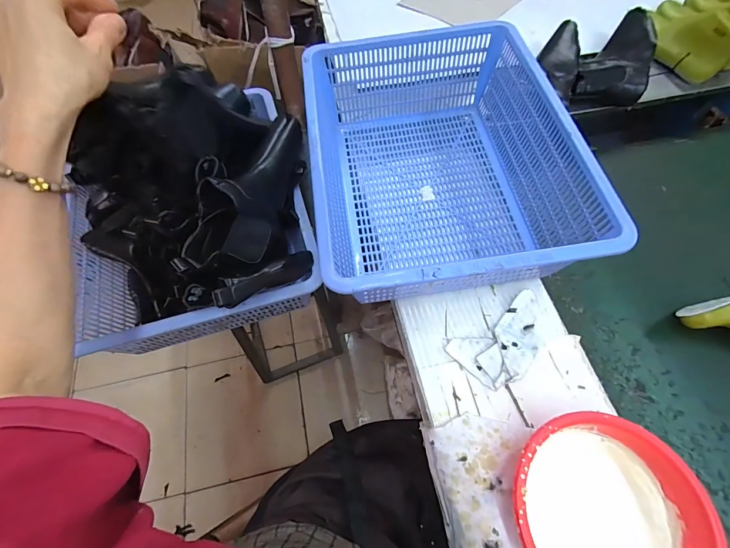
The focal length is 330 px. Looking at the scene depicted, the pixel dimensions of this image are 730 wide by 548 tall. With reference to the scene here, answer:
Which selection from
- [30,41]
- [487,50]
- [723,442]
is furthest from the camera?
[487,50]

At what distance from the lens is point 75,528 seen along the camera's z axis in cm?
16.2

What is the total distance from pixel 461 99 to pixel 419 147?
0.486 ft

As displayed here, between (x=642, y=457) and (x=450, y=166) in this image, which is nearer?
(x=642, y=457)

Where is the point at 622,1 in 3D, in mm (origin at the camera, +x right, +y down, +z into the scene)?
(707, -745, 903)

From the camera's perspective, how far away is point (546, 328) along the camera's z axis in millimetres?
484

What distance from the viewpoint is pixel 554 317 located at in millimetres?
495

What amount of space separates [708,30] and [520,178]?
0.60 metres

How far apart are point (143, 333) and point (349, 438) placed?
1.100 feet

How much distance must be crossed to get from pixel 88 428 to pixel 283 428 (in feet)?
3.33

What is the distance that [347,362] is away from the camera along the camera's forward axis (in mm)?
1236

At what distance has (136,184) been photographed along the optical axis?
396 millimetres

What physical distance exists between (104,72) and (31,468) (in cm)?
29.8

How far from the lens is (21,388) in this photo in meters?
0.25

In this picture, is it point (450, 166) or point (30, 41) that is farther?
point (450, 166)

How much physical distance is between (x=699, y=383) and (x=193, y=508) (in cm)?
130.8

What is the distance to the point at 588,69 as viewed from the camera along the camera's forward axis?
711mm

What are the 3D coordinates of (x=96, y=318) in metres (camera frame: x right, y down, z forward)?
(-0.414, 0.069, 0.510)

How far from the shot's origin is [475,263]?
0.38 meters

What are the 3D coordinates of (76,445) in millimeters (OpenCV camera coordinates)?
(-175, 104, 200)

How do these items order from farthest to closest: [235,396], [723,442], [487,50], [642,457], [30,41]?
[235,396] → [487,50] → [723,442] → [642,457] → [30,41]

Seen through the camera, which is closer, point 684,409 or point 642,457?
point 642,457

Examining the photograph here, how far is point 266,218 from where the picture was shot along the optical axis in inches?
17.72
